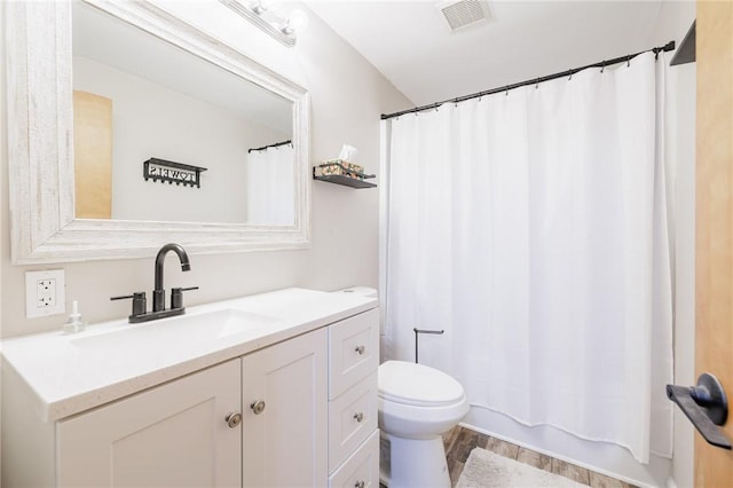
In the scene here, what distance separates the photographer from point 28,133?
81 cm

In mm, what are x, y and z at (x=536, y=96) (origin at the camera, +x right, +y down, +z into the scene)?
(964, -834, 1786)

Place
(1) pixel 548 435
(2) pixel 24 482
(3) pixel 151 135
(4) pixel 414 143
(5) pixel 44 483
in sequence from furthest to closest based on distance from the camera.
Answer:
1. (4) pixel 414 143
2. (1) pixel 548 435
3. (3) pixel 151 135
4. (2) pixel 24 482
5. (5) pixel 44 483

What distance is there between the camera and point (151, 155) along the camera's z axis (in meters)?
1.09

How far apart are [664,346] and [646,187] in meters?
0.76

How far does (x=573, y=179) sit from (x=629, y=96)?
17.2 inches

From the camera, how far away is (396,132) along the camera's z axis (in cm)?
228

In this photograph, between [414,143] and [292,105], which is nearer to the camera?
[292,105]

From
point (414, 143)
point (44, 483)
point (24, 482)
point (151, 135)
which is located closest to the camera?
point (44, 483)

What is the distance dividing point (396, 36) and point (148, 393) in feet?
6.83

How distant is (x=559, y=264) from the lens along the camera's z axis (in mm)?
1719

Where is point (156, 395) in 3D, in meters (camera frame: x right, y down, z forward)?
(-0.40, 0.29, 0.60)

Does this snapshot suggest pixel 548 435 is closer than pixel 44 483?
No

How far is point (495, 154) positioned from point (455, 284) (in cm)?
85

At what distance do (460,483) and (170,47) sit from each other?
2291 mm

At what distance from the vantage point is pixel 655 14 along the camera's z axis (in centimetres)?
167

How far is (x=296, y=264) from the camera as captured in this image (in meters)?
1.62

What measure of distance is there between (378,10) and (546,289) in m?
1.78

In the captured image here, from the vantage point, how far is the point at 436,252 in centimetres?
212

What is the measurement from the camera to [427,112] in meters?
2.17

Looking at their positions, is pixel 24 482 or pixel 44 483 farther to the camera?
pixel 24 482

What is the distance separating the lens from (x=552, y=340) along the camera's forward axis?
1.74 meters

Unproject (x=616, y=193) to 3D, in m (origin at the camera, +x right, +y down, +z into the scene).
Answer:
(1.27, -0.26, 1.59)
